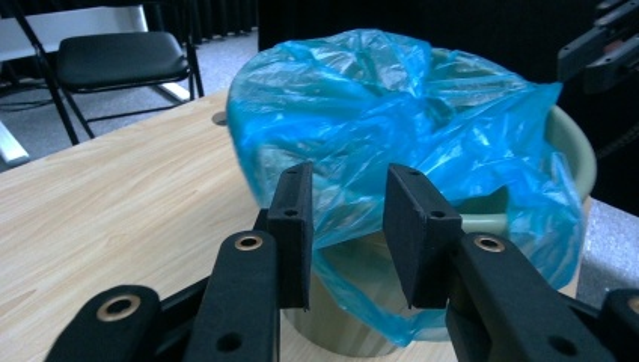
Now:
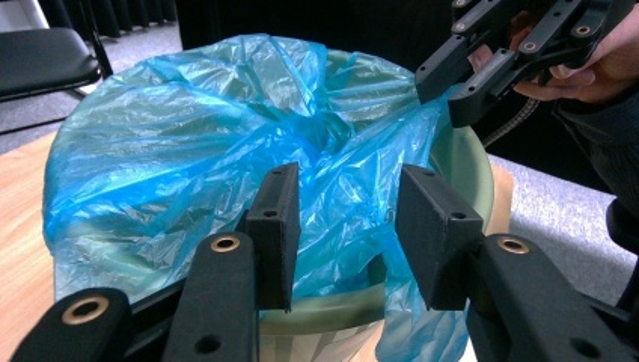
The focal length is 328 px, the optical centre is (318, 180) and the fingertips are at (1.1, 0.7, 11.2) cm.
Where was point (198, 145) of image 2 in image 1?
[334, 105]
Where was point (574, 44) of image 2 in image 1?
out of view
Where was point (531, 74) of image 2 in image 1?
out of view
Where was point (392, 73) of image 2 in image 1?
[490, 69]
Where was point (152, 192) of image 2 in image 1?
[311, 132]
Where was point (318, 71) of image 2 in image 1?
[424, 62]
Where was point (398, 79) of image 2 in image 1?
[496, 75]
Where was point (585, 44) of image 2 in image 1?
out of view
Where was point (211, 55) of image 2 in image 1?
[333, 43]
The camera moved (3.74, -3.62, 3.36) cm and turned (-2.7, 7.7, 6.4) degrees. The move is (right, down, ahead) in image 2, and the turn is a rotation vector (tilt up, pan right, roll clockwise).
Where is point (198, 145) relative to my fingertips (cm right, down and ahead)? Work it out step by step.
In image 1: (334, 105)
Lens distortion: small
Without the rotation = (334, 105) rotated by (2.7, -7.7, -6.4) degrees = (280, 89)
Shift in x = 280 - 198 = 82 px
Pixels from centre = 280 - 318 = -38 px
Depth = (focal length · move right - pixels from centre · move ahead) / shift = (328 · 3.74 - (-38) · 3.36) / 82 = (1226.72 - (-127.68)) / 82 = 1354.4 / 82 = 16.5 cm
Right of the camera = (x - centre x) · depth / focal length = (198 - 318) · 16.5 / 328 = -6.0 cm
Down from the camera = (y - centre y) · depth / focal length = (145 - 180) · 16.5 / 328 = -1.8 cm
From the fingertips = (right, down, depth) - fingertips = (-6.0, -1.8, 16.5) - (1.1, 0.7, 11.2) = (-7.1, -2.5, 5.3) cm
Between the fingers? no
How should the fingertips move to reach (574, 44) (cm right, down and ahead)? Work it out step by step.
In image 1: out of view, so can't triangulate
Estimated depth ≈ 16.1 cm
Right of the camera ≈ 12.8 cm
Down from the camera ≈ -6.8 cm
From the fingertips = (right, down, depth) - fingertips = (12.8, -6.8, 16.1) - (1.1, 0.7, 11.2) = (11.7, -7.5, 4.9) cm
Between the fingers? no
